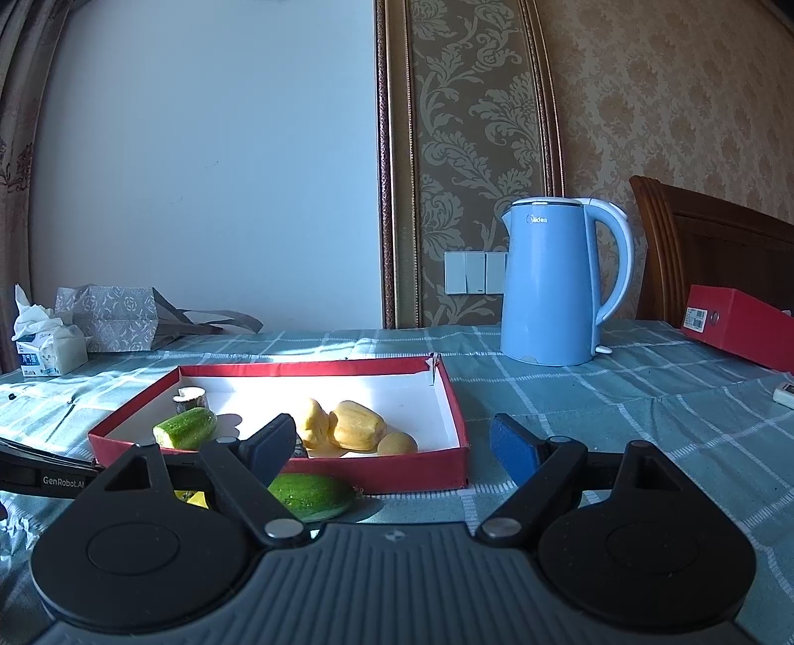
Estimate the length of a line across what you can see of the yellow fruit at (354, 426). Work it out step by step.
True size ~ 3.9 cm
Endpoints: (345, 448), (364, 406)
Size in pixels = sqrt((364 - 345)**2 + (448 - 406)**2) = 46 px
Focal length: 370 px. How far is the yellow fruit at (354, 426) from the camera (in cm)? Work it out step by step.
Distance = focal length * true size / size in pixels = 370 * 3.9 / 46 = 31.4 cm
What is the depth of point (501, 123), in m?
0.71
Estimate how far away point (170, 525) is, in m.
0.05
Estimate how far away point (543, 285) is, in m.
0.48
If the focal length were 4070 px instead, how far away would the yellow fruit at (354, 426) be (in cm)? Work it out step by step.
Distance = focal length * true size / size in pixels = 4070 * 3.9 / 46 = 345.1 cm
